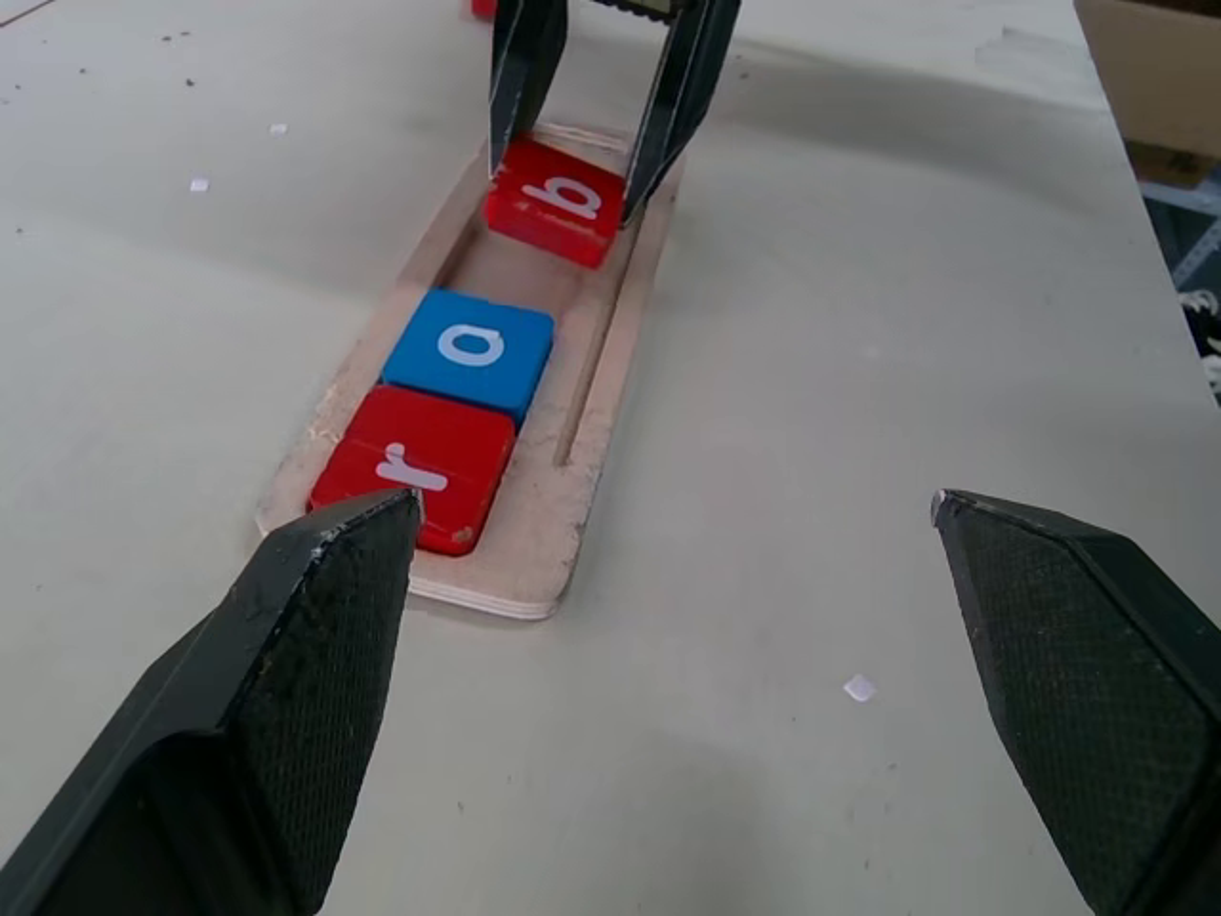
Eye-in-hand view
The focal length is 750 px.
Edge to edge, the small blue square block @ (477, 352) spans 3.2 centimetres.
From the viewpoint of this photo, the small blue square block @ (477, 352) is 16.3 centimetres away.
